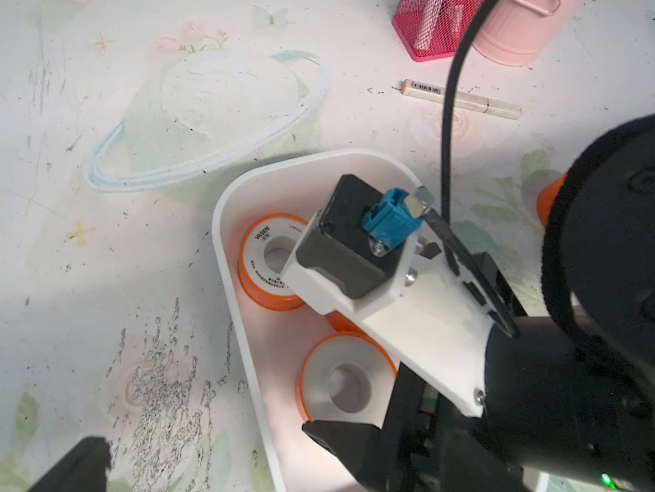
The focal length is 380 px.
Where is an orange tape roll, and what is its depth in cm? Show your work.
Position in the image: (267, 245)
Edges: (269, 308), (273, 214)
Apparent span = √((273 − 269)² + (308 − 214)²) = 94 px
Physical span ≈ 7.2 cm
Distance = focal length × physical span / apparent span = 380 × 7.2 / 94 = 29.1 cm
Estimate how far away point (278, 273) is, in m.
0.296
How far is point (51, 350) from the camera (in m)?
0.287
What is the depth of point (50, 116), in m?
0.376
